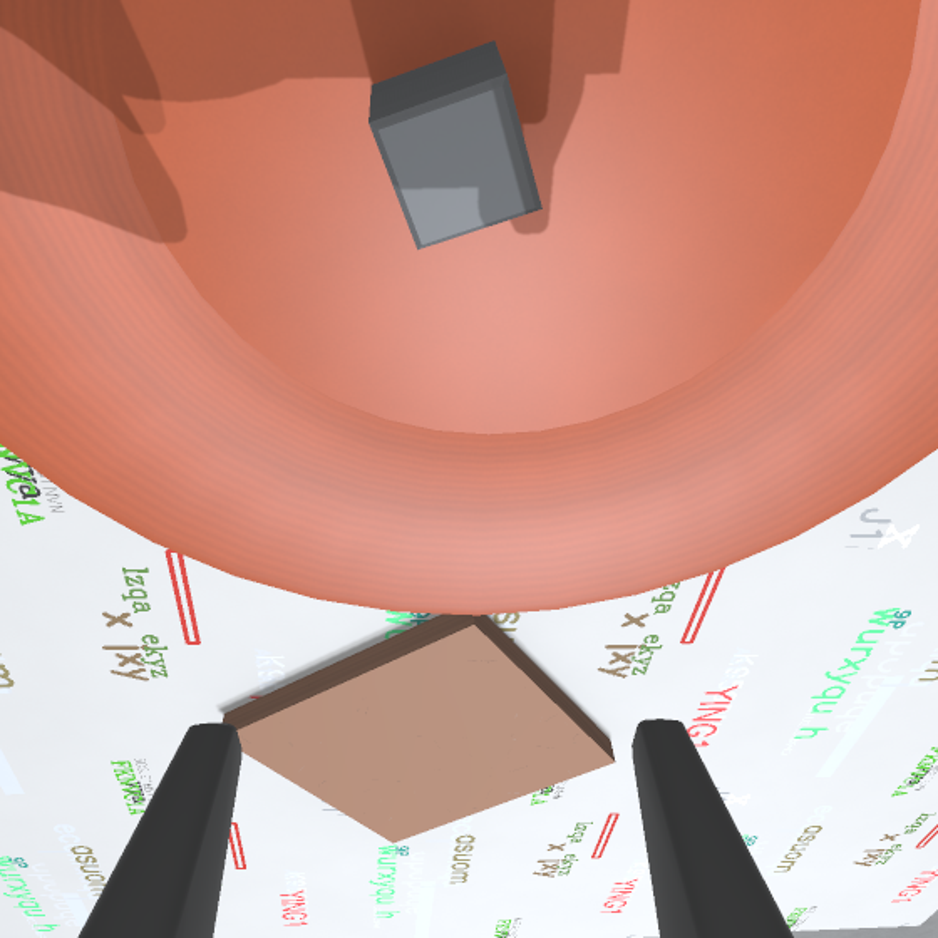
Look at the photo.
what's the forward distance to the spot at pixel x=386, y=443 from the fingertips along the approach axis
Estimated 3.5 inches.

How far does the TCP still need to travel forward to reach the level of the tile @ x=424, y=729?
About 3.4 inches along the axis.

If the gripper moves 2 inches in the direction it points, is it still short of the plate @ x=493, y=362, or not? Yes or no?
yes

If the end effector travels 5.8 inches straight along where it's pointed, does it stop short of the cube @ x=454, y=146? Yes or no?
no

